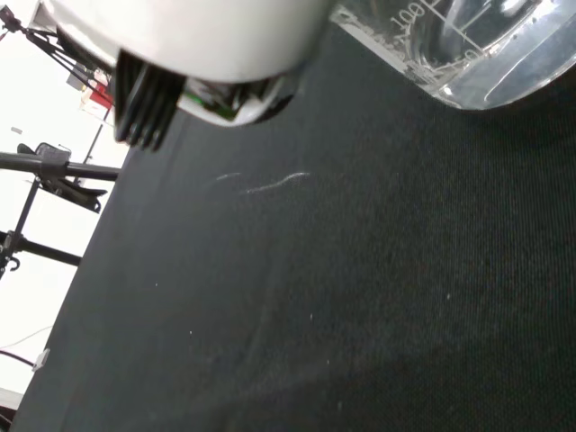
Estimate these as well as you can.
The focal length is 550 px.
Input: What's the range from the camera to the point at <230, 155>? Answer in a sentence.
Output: The camera is separated from the point at <230, 155> by 33.6 cm.
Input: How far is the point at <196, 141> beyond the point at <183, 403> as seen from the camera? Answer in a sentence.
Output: From the viewpoint, the point at <196, 141> is farther than the point at <183, 403> by approximately 19.5 cm.
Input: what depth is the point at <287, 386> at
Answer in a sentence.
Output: Seen from the camera, the point at <287, 386> lies at a depth of 17.3 cm.
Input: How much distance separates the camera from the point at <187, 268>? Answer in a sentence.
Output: The point at <187, 268> lies at roughly 31.0 cm from the camera.
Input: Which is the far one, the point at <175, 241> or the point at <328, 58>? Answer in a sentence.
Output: Between the point at <175, 241> and the point at <328, 58>, the more distant from the lens is the point at <175, 241>.
